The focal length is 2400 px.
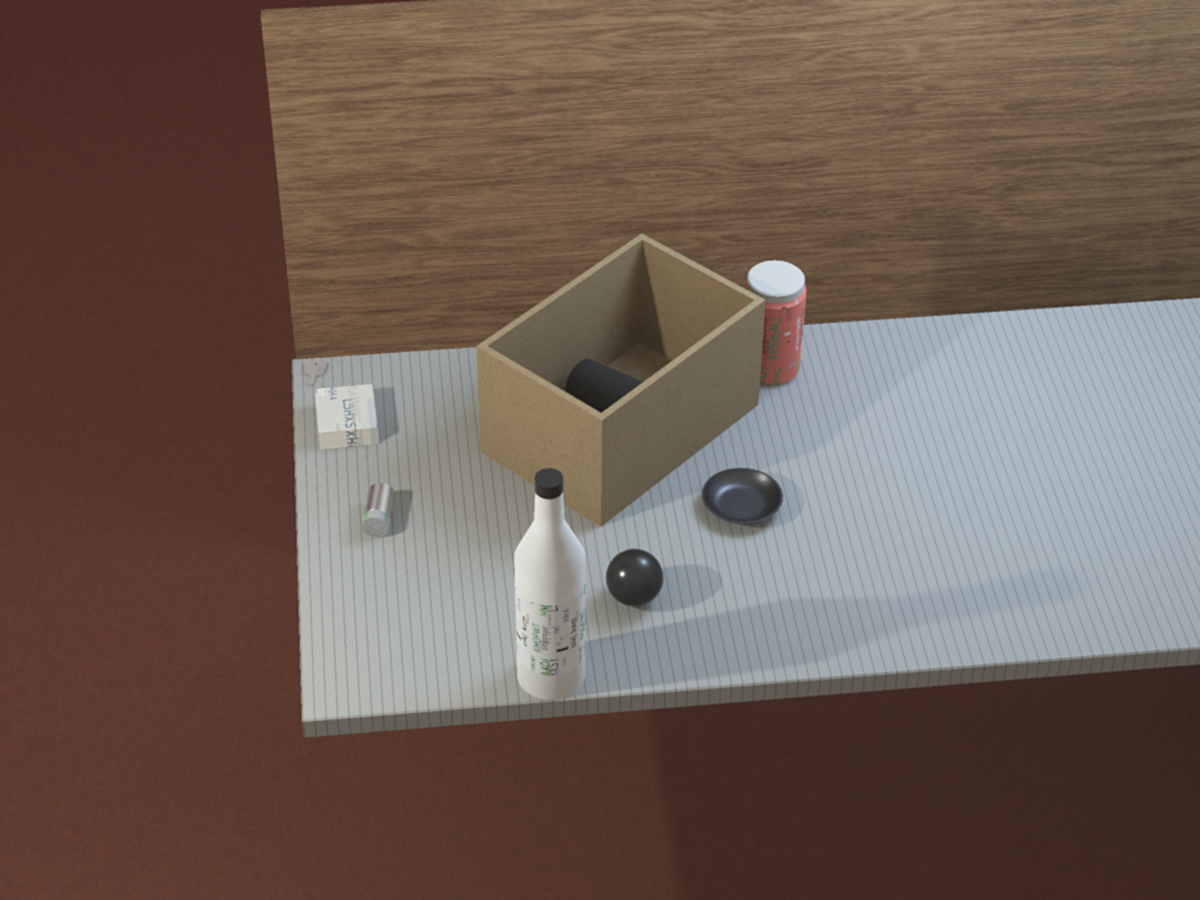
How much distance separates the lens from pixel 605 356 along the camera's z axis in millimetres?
3080

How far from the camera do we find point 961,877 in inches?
132.61

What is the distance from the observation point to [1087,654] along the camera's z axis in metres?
2.726

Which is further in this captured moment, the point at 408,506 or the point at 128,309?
the point at 128,309

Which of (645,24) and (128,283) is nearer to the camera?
(645,24)

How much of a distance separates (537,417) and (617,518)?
0.159 metres

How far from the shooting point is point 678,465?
2954 mm

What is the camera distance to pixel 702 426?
2.955 m

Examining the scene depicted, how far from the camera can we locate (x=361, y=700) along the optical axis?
2668mm

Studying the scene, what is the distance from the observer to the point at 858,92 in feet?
10.972

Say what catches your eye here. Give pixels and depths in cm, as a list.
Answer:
- bottle (550, 597): 256.2 cm
- bowl (742, 495): 291.3 cm

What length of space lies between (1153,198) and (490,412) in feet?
3.855

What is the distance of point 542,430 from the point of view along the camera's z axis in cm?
285.6

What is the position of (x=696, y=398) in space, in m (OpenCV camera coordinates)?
(0.117, -0.062, 2.911)

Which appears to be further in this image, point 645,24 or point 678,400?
point 645,24

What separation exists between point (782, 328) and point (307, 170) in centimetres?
74.9

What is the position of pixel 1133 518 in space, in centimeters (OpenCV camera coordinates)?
(64.3, 8.3, 289.3)

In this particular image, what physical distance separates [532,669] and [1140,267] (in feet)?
4.636
